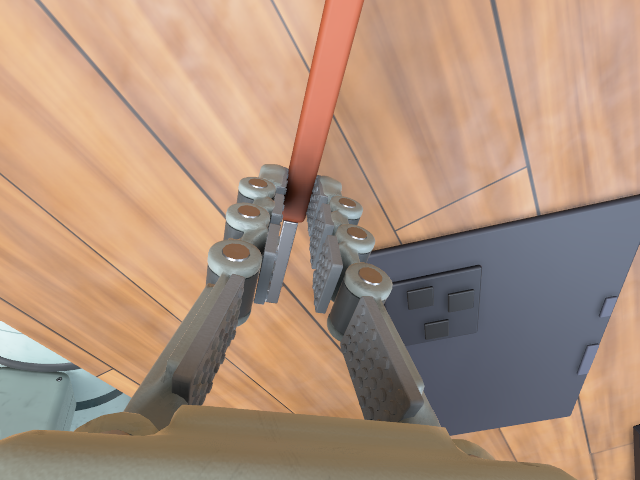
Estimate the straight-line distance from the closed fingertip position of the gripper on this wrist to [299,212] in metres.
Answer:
0.016

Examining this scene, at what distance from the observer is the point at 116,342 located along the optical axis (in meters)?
0.356

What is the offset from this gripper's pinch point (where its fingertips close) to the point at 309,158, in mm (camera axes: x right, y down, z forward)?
(5, -23, 1)

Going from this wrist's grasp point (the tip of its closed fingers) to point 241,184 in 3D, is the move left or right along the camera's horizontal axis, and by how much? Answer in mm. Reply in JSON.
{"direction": "left", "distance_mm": 21}

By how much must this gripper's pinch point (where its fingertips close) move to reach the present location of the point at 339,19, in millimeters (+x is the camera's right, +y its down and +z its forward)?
(18, -68, -28)

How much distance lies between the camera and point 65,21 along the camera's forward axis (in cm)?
19.8

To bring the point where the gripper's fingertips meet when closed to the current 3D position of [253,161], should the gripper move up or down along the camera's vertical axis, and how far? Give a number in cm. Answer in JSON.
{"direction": "up", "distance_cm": 4.7}

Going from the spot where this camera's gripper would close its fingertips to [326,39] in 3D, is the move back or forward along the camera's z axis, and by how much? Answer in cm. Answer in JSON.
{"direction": "back", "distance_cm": 2.5}

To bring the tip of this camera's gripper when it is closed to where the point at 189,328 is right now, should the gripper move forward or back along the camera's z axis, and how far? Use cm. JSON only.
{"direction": "back", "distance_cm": 8.0}

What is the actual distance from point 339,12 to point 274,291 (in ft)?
0.466

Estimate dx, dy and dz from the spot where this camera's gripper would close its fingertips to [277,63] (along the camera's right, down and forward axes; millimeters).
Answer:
(-18, -104, 68)

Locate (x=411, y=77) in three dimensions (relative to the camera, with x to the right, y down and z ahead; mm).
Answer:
(64, -113, 225)

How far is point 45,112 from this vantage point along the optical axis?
0.225 meters

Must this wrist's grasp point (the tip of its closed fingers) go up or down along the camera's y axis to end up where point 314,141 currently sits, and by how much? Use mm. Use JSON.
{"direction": "up", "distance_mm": 30}

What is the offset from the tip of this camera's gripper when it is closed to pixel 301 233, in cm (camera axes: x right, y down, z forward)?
(-0.6, 0.9, 14.3)

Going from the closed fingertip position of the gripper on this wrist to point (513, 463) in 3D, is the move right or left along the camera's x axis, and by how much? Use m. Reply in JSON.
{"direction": "right", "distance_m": 0.040}

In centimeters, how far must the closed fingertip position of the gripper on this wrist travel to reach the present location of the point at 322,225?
3.0

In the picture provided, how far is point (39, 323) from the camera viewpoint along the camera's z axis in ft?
1.097
